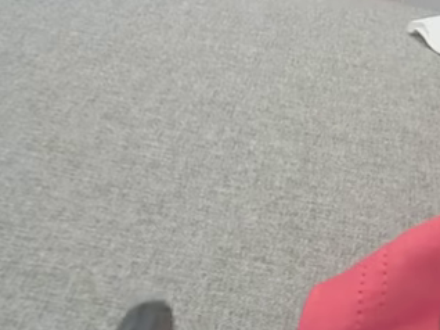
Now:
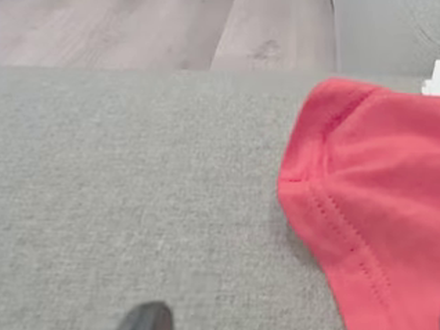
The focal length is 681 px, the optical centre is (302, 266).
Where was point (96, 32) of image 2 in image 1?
out of view
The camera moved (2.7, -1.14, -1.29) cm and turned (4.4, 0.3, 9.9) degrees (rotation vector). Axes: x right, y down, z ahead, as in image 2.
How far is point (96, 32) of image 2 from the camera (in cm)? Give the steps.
In image 1: out of view, so can't triangulate
Estimated depth ≈ 158.3 cm
